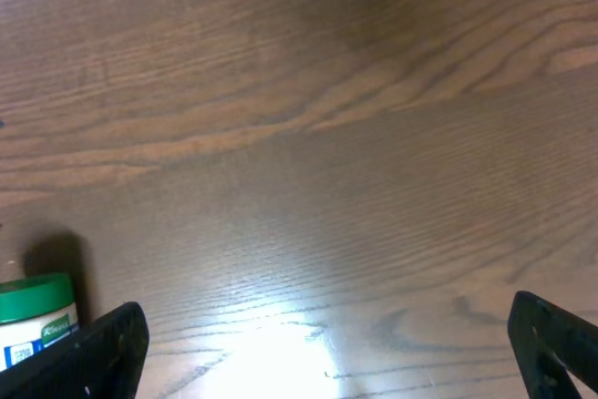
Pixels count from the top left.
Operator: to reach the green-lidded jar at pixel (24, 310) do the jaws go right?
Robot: no
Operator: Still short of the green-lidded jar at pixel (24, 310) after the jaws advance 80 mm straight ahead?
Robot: yes
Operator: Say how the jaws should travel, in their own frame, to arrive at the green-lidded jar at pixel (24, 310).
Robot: left 229 mm, down 123 mm, forward 141 mm
